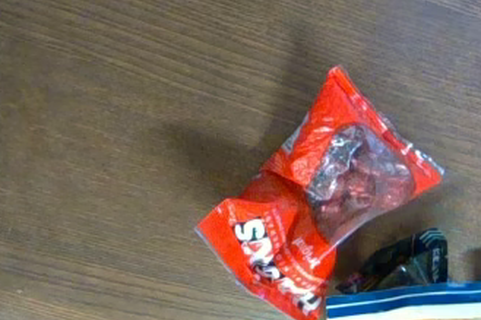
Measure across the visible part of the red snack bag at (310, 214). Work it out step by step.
True size ≈ 14.1 cm
Endpoints: (248, 288), (389, 122)
Size in the image = √((389 - 248)² + (288 - 122)²) = 218 px
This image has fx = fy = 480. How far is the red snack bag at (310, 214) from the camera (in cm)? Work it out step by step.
Distance = focal length · true size / size in the image = 480 · 14.1 / 218 = 31.0 cm
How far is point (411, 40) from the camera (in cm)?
32.9
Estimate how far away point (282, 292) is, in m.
0.310
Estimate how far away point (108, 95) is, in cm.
33.1
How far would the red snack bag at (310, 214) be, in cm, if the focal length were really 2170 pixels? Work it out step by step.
Distance = focal length · true size / size in the image = 2170 · 14.1 / 218 = 140.4 cm
